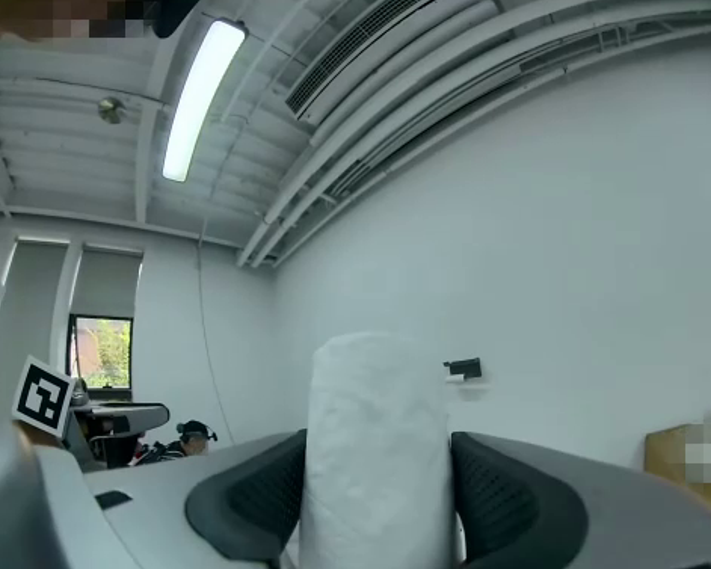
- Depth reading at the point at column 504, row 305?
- Approximately 0.99 m.
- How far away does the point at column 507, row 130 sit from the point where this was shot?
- Approximately 1.10 m.
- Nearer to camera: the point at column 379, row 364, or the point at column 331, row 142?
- The point at column 379, row 364.
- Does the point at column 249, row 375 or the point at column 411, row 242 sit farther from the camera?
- The point at column 249, row 375.
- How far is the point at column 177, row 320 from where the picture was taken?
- Approximately 2.13 m.
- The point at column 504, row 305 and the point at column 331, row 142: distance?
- Approximately 1.46 m.
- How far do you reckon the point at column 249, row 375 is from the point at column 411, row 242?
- Approximately 2.27 m.
